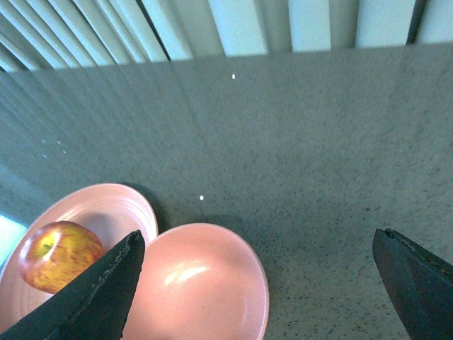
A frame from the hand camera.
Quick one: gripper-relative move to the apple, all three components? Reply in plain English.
Relative to the gripper's fingertips, the apple is positioned 6.7 inches left, 5.2 inches down and 4.6 inches forward.

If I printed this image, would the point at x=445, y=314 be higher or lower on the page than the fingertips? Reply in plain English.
The point at x=445, y=314 is lower in the image.

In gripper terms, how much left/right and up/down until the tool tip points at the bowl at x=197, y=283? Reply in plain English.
Aligning the claw with the bowl in the gripper frame takes 1.5 inches left and 6.6 inches down.

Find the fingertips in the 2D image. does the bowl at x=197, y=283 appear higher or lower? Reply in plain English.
The bowl at x=197, y=283 is lower in the 2D image.

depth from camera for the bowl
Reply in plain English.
The range from the camera to the bowl is 11.2 inches.

